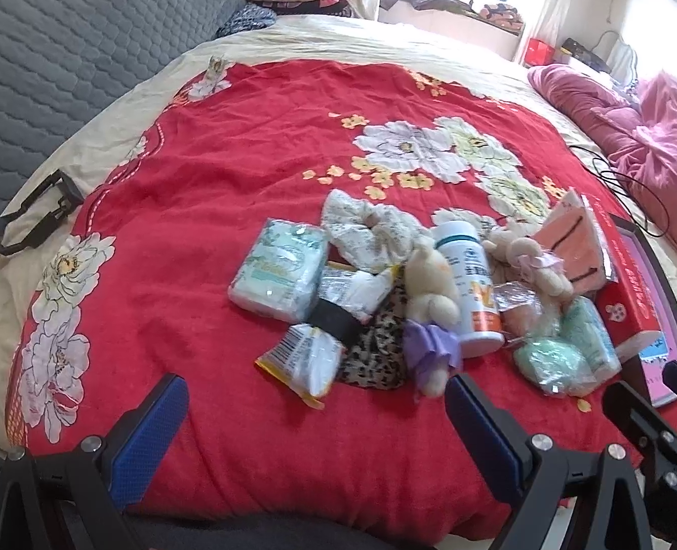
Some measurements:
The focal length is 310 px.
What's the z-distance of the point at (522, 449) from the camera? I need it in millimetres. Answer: 64 millimetres
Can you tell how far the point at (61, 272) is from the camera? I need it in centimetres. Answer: 21.1 centimetres
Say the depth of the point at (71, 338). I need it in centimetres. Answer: 17.9 centimetres
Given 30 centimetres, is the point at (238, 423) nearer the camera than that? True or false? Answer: true
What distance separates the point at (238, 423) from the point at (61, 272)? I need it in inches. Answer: 9.0 inches
